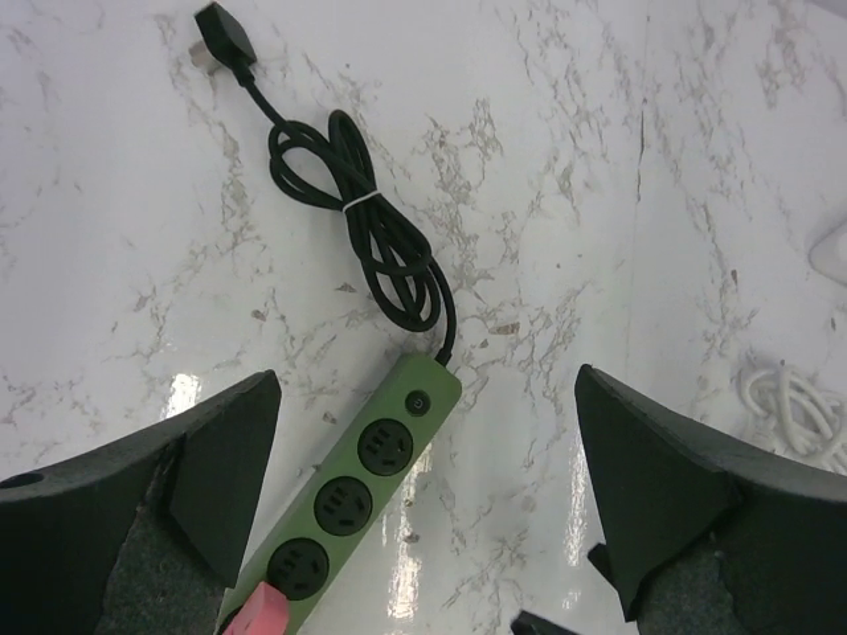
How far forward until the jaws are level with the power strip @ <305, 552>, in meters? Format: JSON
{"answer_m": 0.011}

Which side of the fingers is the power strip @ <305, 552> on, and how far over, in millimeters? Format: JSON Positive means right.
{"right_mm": -76}

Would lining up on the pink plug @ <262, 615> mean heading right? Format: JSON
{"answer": false}

